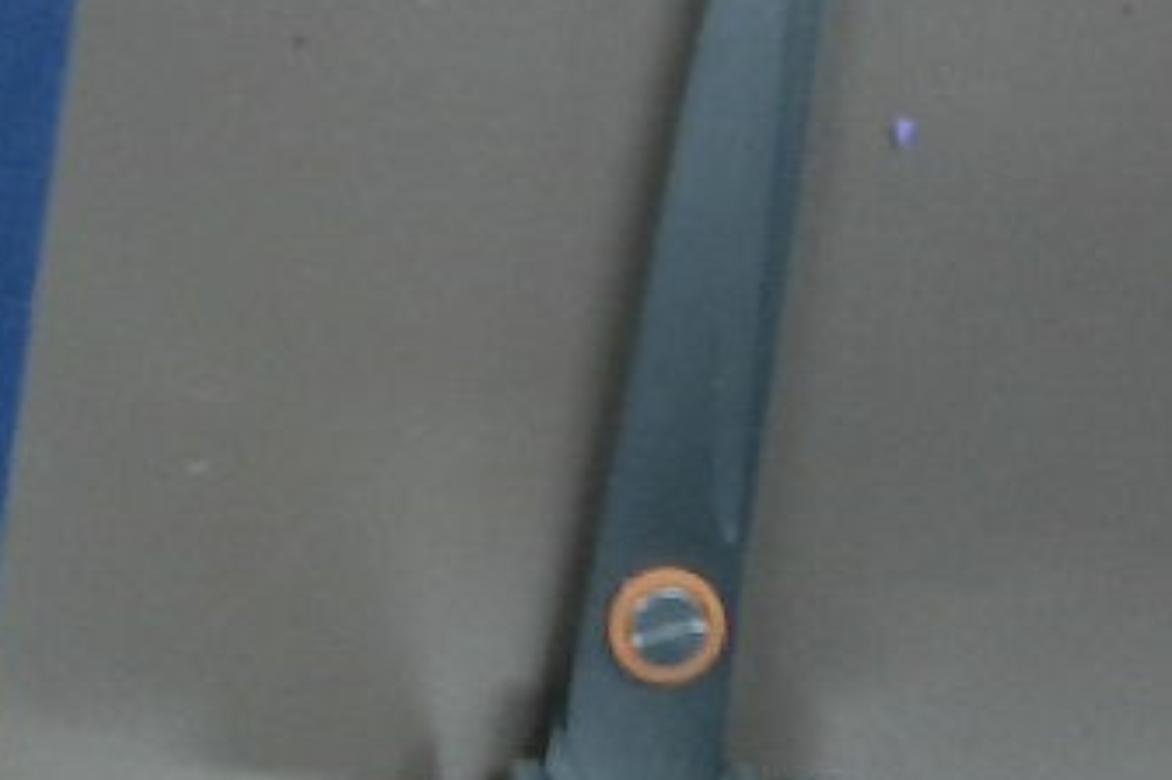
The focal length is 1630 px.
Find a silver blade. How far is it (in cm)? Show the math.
Position in the image: (638, 746)
Edges: (649, 278), (779, 304)
Size in pixels = sqrt((779 - 649)^2 + (304 - 278)^2) = 133 px
Real size: about 1.2 cm
Depth = focal length * real size / size in pixels = 1630 * 1.2 / 133 = 14.7 cm
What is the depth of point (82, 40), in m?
0.143
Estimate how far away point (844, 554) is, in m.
0.156
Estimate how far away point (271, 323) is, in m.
0.148
